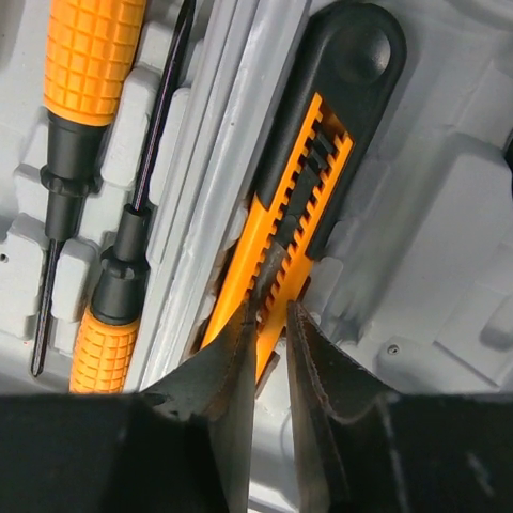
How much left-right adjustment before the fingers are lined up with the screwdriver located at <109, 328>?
2.2 in to the left

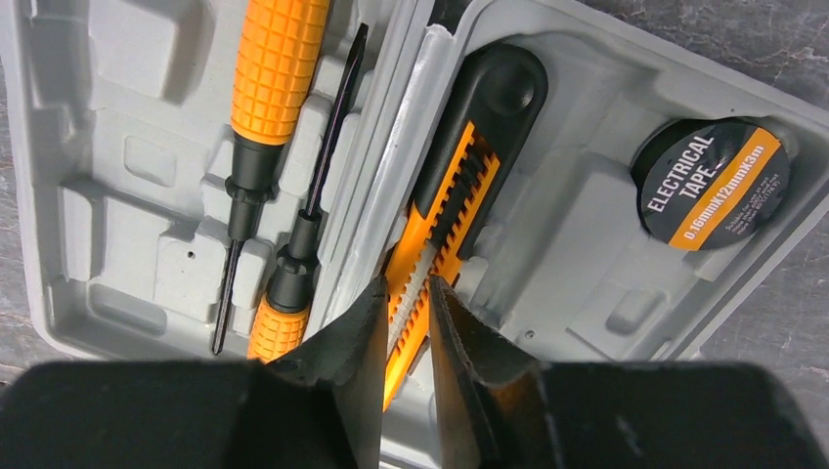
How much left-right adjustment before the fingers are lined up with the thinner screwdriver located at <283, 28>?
1.4 in to the left

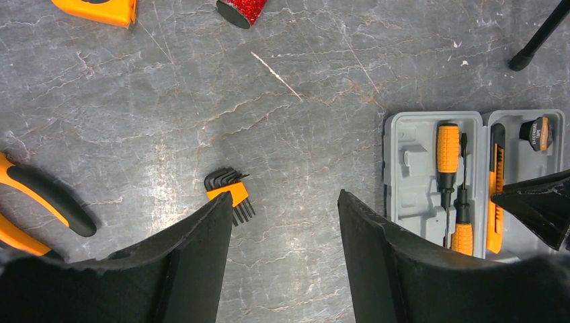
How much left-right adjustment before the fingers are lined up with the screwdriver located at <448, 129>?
7.1 in to the right

